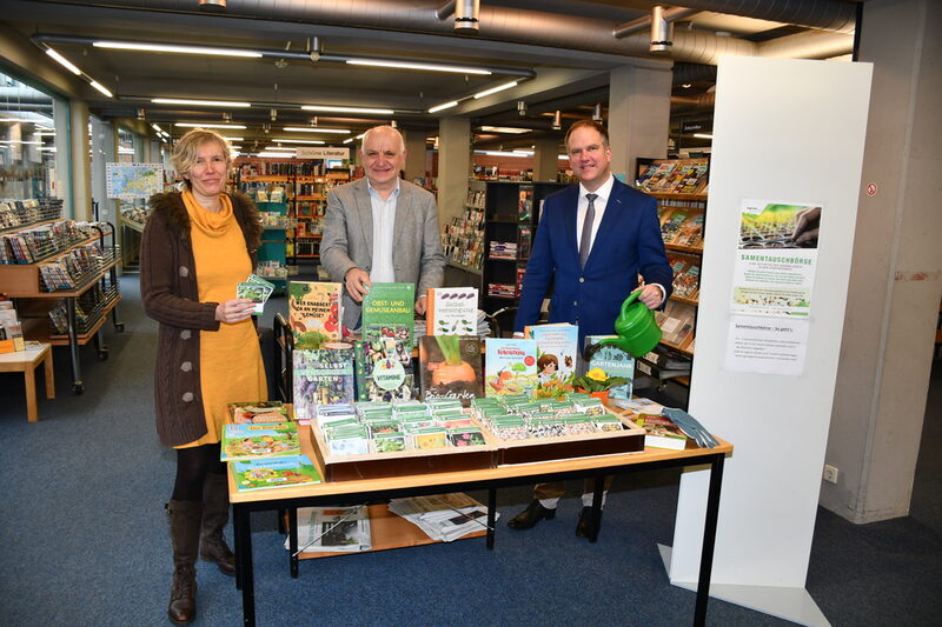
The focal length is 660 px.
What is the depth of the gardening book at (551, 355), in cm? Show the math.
Edges: (550, 323), (550, 396)
Real size ≈ 27.4 cm
Size in the image = 396 - 323 = 73 px
Distance = focal length · real size / size in the image = 660 · 27.4 / 73 = 247.7 cm
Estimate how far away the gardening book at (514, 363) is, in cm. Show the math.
Edges: (510, 338), (510, 395)
Real size ≈ 21.0 cm
Size in the image = 395 - 338 = 57 px
Distance = focal length · real size / size in the image = 660 · 21.0 / 57 = 243.2 cm
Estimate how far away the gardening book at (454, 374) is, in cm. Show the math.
Edges: (465, 336), (465, 406)
Real size ≈ 25.0 cm
Size in the image = 406 - 336 = 70 px
Distance = focal length · real size / size in the image = 660 · 25.0 / 70 = 235.7 cm
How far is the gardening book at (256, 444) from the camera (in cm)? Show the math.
Edges: (221, 443), (298, 435)
Real size ≈ 24.6 cm
Size in the image = √((298 - 221)² + (443 - 435)²) = 77 px
Distance = focal length · real size / size in the image = 660 · 24.6 / 77 = 210.9 cm
